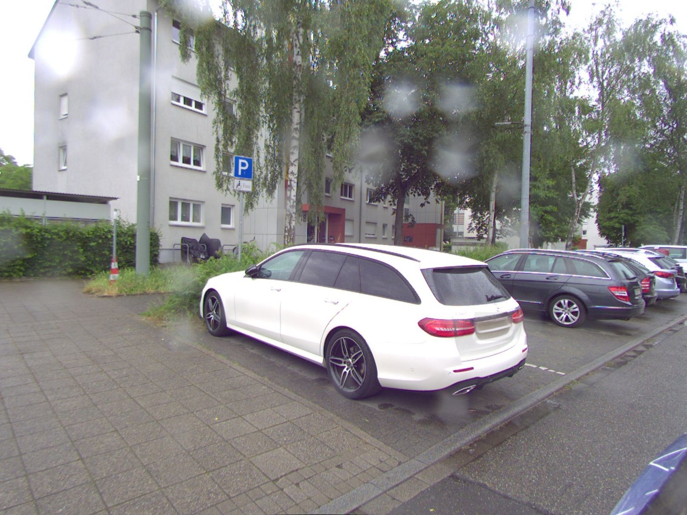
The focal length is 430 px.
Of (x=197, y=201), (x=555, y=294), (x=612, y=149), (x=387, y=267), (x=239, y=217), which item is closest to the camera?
(x=387, y=267)

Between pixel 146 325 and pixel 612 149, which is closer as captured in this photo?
pixel 146 325

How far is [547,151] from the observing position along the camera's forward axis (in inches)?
767

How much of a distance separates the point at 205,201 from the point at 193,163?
8.68ft

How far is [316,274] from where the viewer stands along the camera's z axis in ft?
15.8

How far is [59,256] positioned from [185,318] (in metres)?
7.08

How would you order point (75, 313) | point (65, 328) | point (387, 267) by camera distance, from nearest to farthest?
1. point (387, 267)
2. point (65, 328)
3. point (75, 313)

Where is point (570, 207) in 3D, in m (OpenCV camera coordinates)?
(18.79, -4.05, 36.42)

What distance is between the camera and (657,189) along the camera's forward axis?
32976 millimetres

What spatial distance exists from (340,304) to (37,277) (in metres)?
10.8

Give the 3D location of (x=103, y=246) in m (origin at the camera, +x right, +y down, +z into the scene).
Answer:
(-7.19, -0.33, 12.40)

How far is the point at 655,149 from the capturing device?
2951 centimetres

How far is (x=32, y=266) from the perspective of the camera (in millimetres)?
11239

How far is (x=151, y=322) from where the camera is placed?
6668mm

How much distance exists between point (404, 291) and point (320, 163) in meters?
12.0

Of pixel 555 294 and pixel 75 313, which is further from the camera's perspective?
pixel 555 294

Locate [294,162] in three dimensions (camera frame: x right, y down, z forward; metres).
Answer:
(-1.52, -2.80, 12.94)

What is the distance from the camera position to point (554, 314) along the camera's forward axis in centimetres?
880

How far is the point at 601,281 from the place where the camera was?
8251mm

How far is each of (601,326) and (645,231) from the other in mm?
62186

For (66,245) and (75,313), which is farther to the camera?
(66,245)

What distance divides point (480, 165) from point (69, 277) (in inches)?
820

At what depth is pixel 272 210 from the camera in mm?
21752
